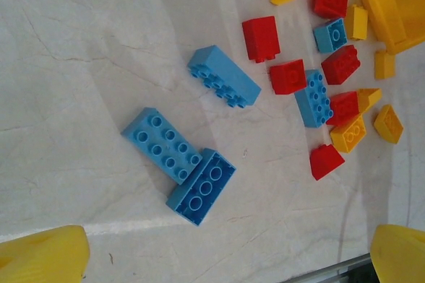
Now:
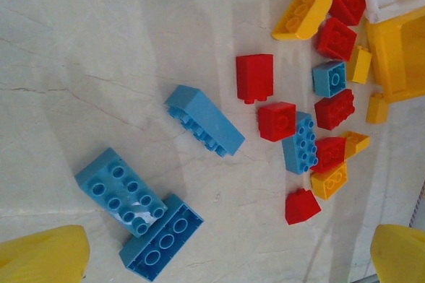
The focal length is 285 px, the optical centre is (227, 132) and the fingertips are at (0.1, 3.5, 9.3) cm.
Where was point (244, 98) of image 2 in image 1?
[255, 58]
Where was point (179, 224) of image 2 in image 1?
[215, 172]
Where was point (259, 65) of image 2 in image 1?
[263, 26]
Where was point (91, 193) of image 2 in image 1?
[138, 141]
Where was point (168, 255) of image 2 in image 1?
[208, 202]
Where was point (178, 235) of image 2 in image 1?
[215, 183]
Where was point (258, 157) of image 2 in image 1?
[276, 114]
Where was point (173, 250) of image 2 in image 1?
[212, 196]
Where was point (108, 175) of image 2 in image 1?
[148, 125]
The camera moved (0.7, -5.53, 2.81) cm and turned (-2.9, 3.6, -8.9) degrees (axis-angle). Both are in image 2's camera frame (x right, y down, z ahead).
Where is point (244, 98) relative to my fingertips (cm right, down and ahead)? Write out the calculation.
Match in image 1: (255, 58)
Lens distortion: small
Without the rotation = (255, 58) rotated by (2.9, -3.6, 8.9) degrees = (250, 47)
Parallax in y = 47 − 98 = -51 px
Pixels from centre = 47 − 132 = -85 px
Depth = (focal length × move down − pixels from centre × move ahead) ÷ parallax = (285 × (-5.53) − (-85) × 2.81) ÷ (-51) = (-1576.05 − (-238.85)) ÷ (-51) = -1337.2 ÷ (-51) = 26.2 cm
Right of the camera = (x − centre x) × depth ÷ focal length = (244 − 227) × 26.2 ÷ 285 = 1.6 cm
Down from the camera = (y − centre y) × depth ÷ focal length = (98 − 132) × 26.2 ÷ 285 = -3.1 cm
Offset = (right, down, depth) − fingertips = (1.6, -3.1, 26.2) − (0.1, 3.5, 9.3) = (1.5, -6.6, 16.9) cm
If I closed now, would that point be between the fingertips? no
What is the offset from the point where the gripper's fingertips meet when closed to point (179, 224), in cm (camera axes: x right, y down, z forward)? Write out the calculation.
Match in image 1: (215, 172)
Lens distortion: small
Without the rotation = (215, 172) rotated by (2.9, -3.6, 8.9) degrees = (192, 154)
Parallax in y = 154 − 224 = -70 px
Pixels from centre = 154 − 132 = 22 px
Depth = (focal length × move down − pixels from centre × move ahead) ÷ parallax = (285 × (-5.53) − 22 × 2.81) ÷ (-70) = (-1576.05 − 61.82) ÷ (-70) = -1637.87 ÷ (-70) = 23.4 cm
Right of the camera ≈ -3.9 cm
Down from the camera ≈ 7.7 cm
Offset = (right, down, depth) − fingertips = (-3.9, 7.7, 23.4) − (0.1, 3.5, 9.3) = (-4.0, 4.2, 14.1) cm
If I closed now, would that point be between the fingertips? no
